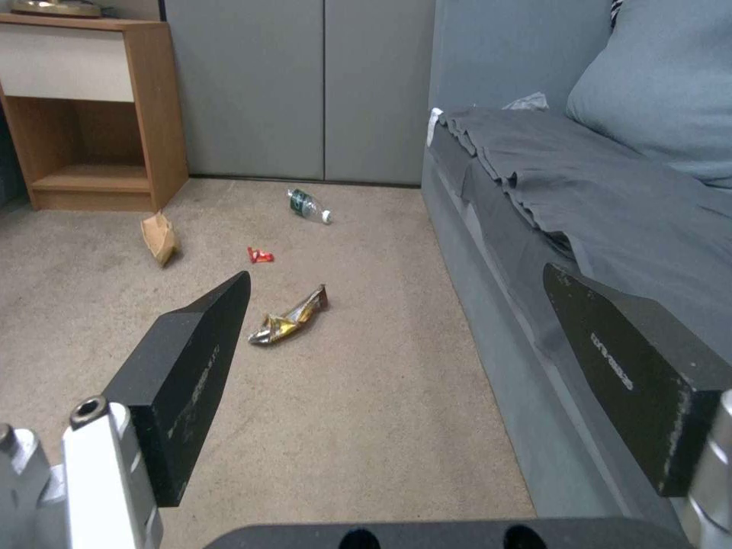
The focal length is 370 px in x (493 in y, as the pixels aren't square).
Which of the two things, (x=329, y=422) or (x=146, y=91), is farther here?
(x=146, y=91)

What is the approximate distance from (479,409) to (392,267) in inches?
17.56

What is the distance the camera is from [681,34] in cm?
64.5

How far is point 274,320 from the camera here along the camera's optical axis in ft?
2.65

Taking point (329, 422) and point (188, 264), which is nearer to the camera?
point (329, 422)

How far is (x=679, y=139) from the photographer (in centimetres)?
58.9

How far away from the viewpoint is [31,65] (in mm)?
961

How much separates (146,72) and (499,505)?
123.6 centimetres

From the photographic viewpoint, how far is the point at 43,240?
3.474 ft

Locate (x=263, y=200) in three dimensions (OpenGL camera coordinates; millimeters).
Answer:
(-386, 207, -1374)

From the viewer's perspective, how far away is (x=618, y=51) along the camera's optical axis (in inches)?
30.88

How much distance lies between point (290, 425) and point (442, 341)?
0.38m

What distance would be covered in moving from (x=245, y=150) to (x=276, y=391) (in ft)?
3.09

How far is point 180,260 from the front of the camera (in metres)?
1.03

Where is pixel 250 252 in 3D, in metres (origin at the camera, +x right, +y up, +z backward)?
(-0.338, 0.049, -1.070)

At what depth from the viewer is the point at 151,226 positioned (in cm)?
108.3

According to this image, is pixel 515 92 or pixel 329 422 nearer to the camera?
pixel 329 422

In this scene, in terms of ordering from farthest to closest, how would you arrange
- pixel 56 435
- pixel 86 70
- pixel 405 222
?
pixel 405 222
pixel 86 70
pixel 56 435

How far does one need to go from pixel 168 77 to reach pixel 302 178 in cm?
52.2

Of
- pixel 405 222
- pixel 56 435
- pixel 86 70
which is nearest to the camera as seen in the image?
pixel 56 435

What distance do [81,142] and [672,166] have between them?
1786mm

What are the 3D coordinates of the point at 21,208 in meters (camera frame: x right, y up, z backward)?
(-1.122, 0.161, -1.193)

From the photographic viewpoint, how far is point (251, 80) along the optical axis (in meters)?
1.31
